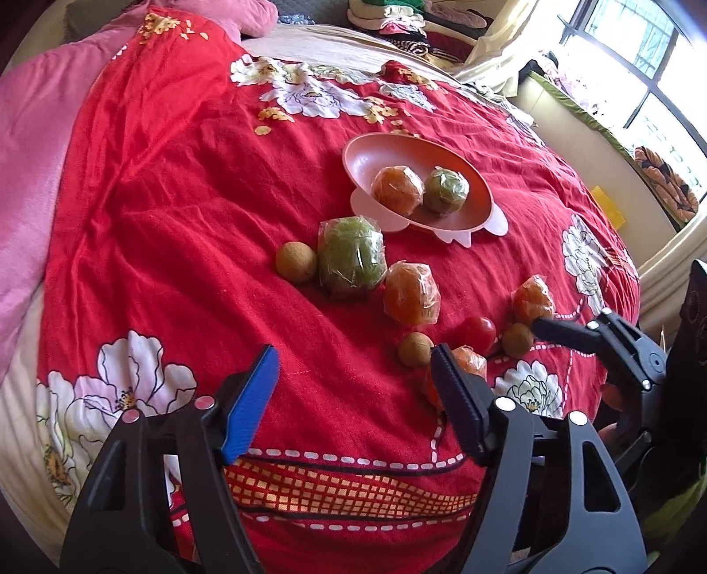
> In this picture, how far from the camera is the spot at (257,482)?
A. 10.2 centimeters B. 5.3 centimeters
A.
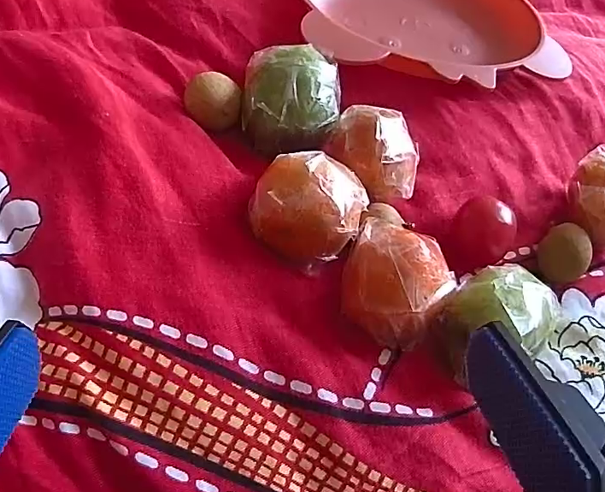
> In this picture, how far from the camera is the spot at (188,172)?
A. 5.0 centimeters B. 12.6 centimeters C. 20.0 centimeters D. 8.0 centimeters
C.
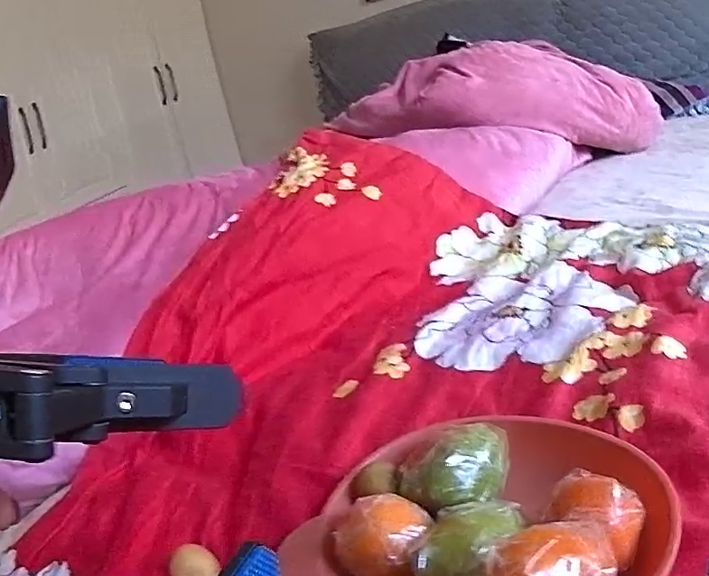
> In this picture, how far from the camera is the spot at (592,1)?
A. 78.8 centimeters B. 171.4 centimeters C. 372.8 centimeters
B.
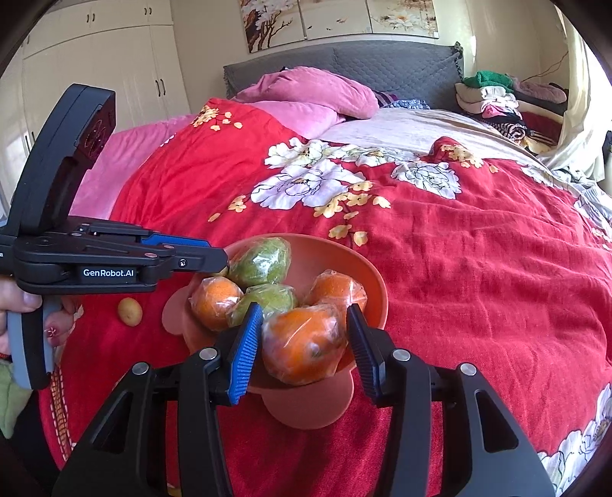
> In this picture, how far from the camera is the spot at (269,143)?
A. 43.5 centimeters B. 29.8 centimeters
A.
